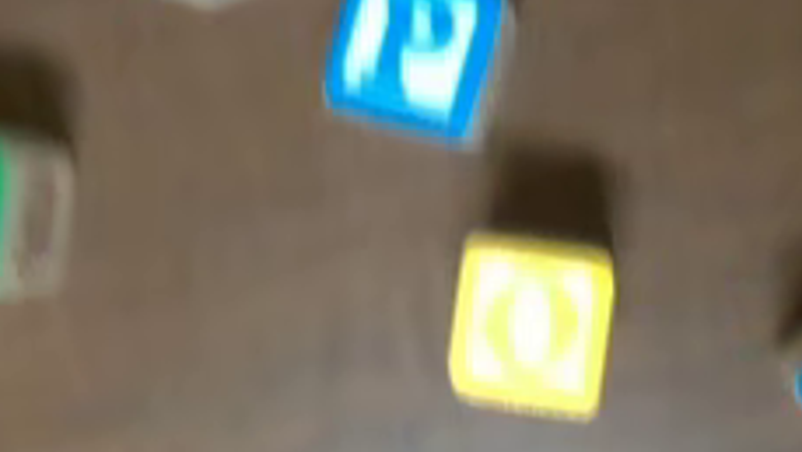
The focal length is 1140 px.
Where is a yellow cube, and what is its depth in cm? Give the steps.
Position in the image: (537, 296)
Edges: (520, 411), (542, 245)
Span in pixels = sqrt((542 - 520)**2 + (411 - 245)**2) = 167 px
Physical span ~ 3.3 cm
Distance from the camera = focal length * physical span / span in pixels = 1140 * 3.3 / 167 = 22.5 cm
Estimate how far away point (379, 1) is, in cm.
22.1
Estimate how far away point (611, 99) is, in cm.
24.8
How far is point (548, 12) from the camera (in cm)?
24.8
